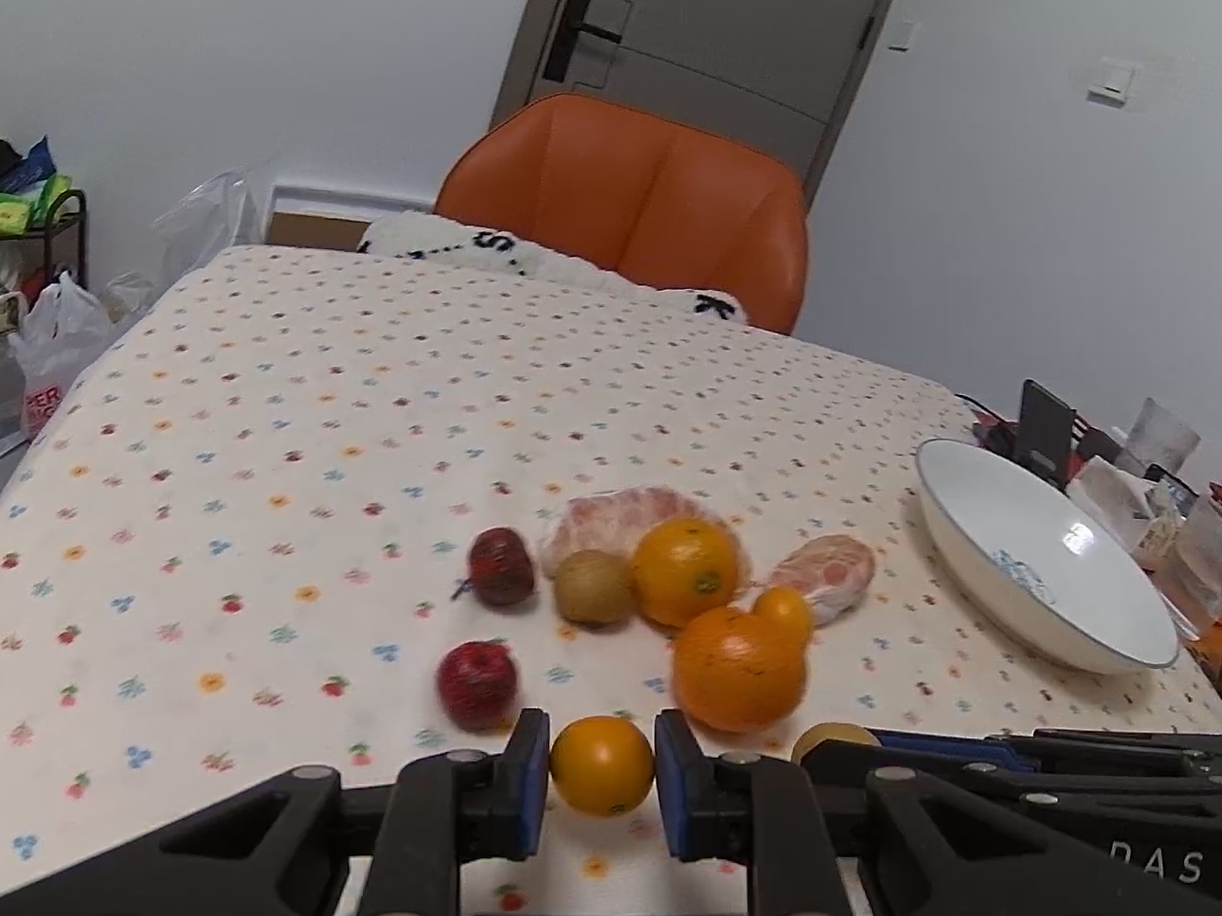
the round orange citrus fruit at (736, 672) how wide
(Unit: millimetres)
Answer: 43 millimetres
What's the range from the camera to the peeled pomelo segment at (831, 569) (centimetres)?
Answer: 28.6 centimetres
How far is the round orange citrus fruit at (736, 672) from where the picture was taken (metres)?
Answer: 0.207 metres
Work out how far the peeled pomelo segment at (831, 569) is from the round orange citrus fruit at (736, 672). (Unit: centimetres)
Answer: 10.1 centimetres
